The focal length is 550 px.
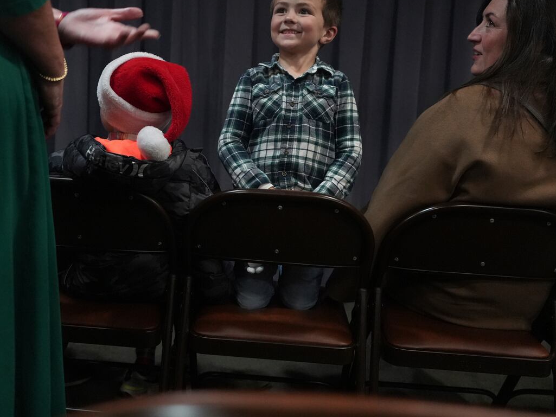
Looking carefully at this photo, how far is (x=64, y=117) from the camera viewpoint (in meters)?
3.43

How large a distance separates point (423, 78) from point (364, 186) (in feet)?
2.51

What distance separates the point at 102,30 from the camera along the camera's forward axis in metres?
0.87

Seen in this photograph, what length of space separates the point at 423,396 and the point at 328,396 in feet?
6.90

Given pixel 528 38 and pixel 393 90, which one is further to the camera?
pixel 393 90

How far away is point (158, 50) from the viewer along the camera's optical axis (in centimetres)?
343

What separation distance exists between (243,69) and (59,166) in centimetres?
202

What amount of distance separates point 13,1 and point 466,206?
3.55ft

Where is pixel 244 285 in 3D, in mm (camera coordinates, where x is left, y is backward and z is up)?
(99, -1592, -222)

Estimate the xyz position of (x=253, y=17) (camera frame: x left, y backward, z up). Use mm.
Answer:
(157, -3375, 1186)

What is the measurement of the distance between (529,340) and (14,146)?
137cm

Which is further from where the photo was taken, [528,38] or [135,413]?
[528,38]

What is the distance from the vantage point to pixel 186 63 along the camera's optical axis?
3.43 m

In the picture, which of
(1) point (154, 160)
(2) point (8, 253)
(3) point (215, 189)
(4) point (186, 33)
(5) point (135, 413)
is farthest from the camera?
(4) point (186, 33)

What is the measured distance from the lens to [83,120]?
3435mm

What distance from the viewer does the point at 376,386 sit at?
1.58 metres

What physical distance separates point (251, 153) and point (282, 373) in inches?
36.3

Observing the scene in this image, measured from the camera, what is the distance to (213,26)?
341cm

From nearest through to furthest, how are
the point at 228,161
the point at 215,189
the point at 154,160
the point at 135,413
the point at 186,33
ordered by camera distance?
the point at 135,413 → the point at 154,160 → the point at 215,189 → the point at 228,161 → the point at 186,33

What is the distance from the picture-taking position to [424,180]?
1.60 metres

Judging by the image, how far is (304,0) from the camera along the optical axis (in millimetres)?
2328

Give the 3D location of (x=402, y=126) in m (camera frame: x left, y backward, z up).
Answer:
(-0.77, -3.51, 0.52)

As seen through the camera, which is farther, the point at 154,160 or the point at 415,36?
the point at 415,36
